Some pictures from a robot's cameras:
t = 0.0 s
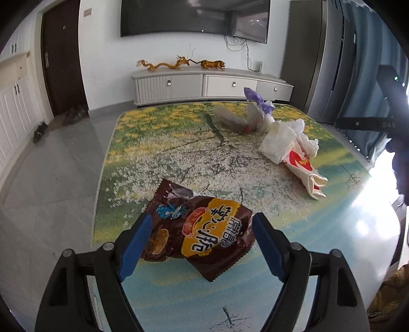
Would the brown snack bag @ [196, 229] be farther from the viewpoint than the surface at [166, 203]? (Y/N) N
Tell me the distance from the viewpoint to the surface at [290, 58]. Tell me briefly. Its depth is about 138.4 centimeters.
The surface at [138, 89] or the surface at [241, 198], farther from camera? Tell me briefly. The surface at [138, 89], it's more distant.
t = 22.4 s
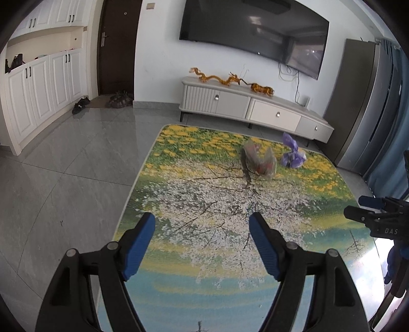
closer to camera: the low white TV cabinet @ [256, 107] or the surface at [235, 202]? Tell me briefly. That would be the surface at [235, 202].
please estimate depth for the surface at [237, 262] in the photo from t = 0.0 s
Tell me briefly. That's 13.1 centimeters.
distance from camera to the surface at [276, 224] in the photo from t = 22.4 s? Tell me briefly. It's about 22.9 centimeters away.
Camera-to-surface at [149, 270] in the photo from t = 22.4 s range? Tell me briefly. It's 15.3 centimeters away.
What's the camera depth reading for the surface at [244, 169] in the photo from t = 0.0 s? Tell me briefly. That's 22.5 centimeters.
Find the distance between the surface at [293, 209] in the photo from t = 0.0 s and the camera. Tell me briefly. Its depth is about 17.6 centimeters.
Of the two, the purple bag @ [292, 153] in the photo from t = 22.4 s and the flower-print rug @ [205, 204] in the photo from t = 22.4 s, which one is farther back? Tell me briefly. The purple bag is the farther one.
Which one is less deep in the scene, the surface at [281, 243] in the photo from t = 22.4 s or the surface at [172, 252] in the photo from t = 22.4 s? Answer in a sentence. That would be the surface at [281, 243] in the photo from t = 22.4 s.
